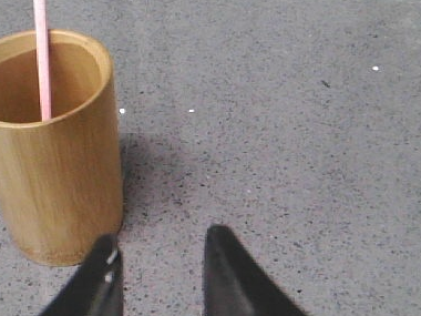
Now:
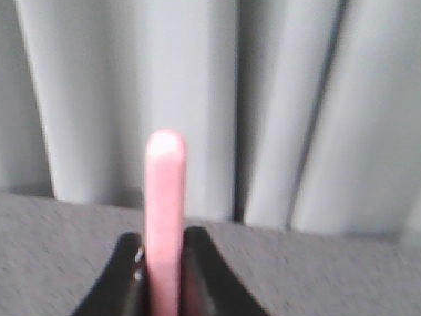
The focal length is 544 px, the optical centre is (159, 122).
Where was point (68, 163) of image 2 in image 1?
out of view
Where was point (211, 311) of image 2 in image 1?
on the gripper
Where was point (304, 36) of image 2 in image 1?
out of view
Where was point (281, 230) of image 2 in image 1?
out of view
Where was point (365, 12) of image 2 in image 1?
out of view
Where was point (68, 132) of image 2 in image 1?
out of view
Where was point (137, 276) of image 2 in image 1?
on the gripper
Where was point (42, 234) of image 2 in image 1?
out of view
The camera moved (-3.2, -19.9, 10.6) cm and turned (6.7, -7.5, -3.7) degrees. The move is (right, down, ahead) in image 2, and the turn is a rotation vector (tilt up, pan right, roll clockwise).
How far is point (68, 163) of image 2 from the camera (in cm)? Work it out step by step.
In image 1: out of view, so can't triangulate
Estimated depth ≈ 53.4 cm
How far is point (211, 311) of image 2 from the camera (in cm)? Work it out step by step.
In image 1: it moves with the camera, so can't triangulate
Estimated depth ≈ 8.0 cm
